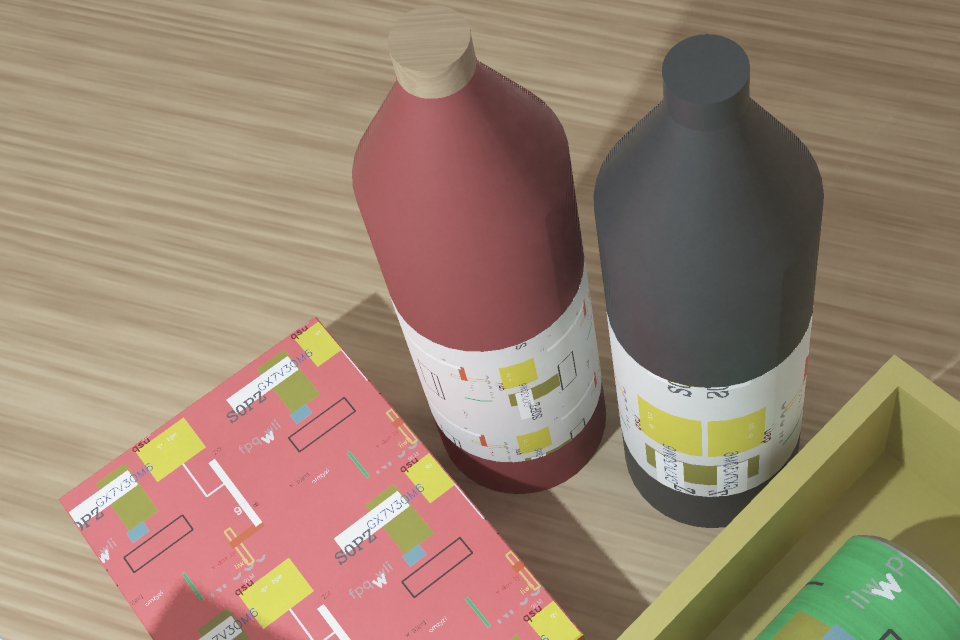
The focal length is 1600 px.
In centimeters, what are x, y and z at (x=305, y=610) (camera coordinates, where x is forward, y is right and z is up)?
(73.8, -8.1, -13.4)

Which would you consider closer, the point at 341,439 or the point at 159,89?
the point at 341,439

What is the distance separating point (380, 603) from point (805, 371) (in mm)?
220

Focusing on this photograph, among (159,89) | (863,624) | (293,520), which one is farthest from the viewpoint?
(159,89)

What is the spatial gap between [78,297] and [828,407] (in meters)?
0.42

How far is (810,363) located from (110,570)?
36.9 centimetres

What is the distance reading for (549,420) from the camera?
2.472 ft

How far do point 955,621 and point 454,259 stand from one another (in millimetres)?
273

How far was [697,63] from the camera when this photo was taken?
21.62 inches

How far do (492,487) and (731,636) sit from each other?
0.14 metres

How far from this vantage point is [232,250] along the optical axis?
91.5 centimetres

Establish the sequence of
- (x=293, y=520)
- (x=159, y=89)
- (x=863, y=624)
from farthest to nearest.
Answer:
(x=159, y=89)
(x=293, y=520)
(x=863, y=624)

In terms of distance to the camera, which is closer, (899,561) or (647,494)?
(899,561)

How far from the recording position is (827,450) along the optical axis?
727 mm

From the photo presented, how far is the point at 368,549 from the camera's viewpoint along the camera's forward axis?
749 millimetres

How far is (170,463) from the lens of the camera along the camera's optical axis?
0.79m

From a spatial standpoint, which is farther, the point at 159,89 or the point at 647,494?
the point at 159,89

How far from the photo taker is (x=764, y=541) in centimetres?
73.2

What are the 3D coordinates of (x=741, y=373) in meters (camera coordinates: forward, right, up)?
(0.652, 0.107, -0.022)

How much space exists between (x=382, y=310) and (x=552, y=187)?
278 millimetres

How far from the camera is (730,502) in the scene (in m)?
0.77

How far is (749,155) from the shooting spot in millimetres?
568

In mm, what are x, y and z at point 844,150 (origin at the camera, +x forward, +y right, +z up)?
(894, 204, 95)
